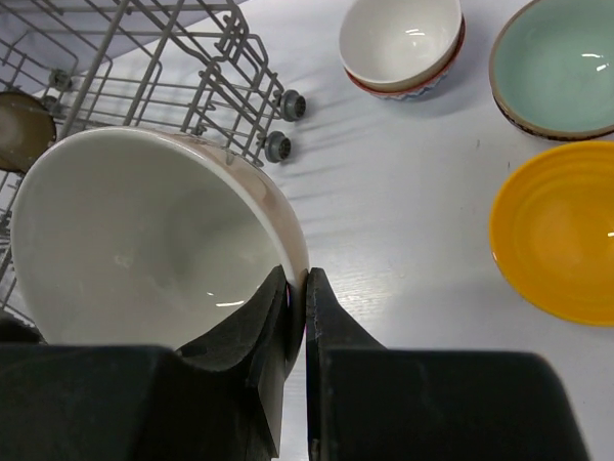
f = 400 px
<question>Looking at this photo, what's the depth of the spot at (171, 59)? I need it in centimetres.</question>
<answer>Around 58.4 cm.</answer>
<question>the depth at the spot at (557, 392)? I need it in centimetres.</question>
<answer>3.1 cm from the camera.</answer>
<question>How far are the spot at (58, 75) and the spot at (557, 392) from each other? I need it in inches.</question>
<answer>~31.7 in</answer>
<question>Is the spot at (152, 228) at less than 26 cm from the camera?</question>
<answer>Yes.</answer>
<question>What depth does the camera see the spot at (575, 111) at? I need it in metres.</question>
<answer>0.318 m.</answer>
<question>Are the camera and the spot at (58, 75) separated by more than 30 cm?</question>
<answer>Yes.</answer>
